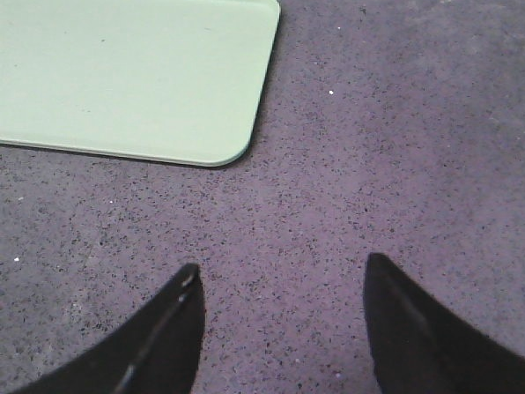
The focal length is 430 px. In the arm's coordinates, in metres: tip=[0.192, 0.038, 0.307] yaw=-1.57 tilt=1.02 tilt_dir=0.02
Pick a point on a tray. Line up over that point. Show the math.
Tray: pixel (129, 70)
Spot straight below the gripper: below the image
Gap right in the image: about -0.172 m
Gap up in the image: about 0.330 m
Image right, in the arm's axes = (cos(yaw), sin(yaw)) = (cos(-1.57), sin(-1.57)) = (0.001, -1.000)
Image up, in the arm's axes = (-sin(yaw), cos(yaw)) = (1.000, 0.001)
Move = gap right * image right + gap up * image up = -0.172 * (0.001, -1.000) + 0.330 * (1.000, 0.001) = (0.330, 0.172) m
New position = tip + move = (0.192, 0.038) + (0.330, 0.172) = (0.522, 0.210) m
Length of the move = sqrt(0.330^2 + 0.172^2) = 0.372 m
Lined up to begin with (within 0.02 m)? 0.372 >= 0.02, so no
